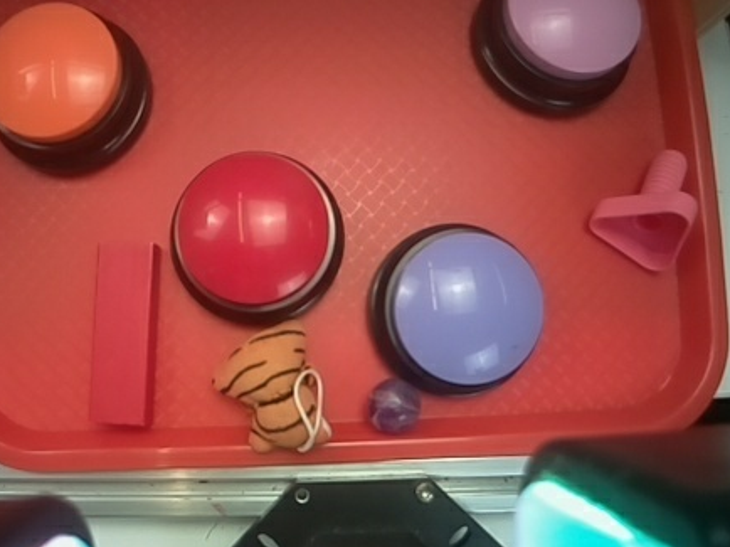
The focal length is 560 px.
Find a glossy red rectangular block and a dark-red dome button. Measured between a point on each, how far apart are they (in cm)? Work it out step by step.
Glossy red rectangular block: at (125, 334), depth ≈ 27.0 cm
Dark-red dome button: at (256, 234), depth ≈ 25.3 cm
Offset in the image plane ≈ 8.0 cm
Depth offset = 27.0 - 25.3 = 1.7 cm
Total distance = sqrt(offset in the image plane^2 + depth offset^2) = sqrt(8.0^2 + 1.7^2) = 8.2 cm
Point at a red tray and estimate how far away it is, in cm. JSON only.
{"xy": [342, 71], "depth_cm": 29.2}
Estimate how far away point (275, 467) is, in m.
0.276
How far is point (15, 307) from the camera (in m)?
0.283
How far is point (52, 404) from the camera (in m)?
0.281
